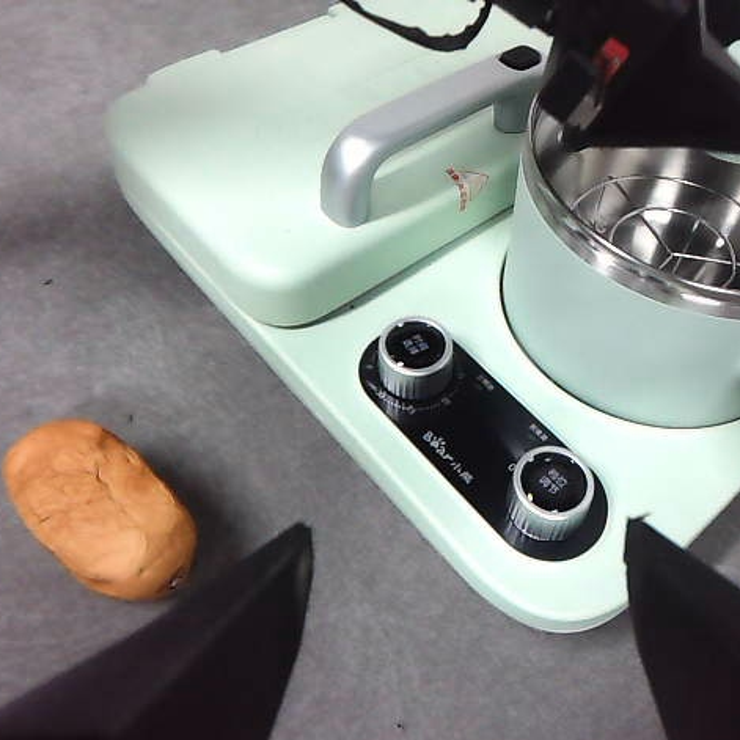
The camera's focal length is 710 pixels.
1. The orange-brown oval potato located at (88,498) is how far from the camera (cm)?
around 29.4 cm
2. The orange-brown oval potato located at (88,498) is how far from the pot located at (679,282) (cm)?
around 25.0 cm
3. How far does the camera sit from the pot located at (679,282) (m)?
around 0.253 m
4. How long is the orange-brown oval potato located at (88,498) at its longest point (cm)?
around 9.3 cm
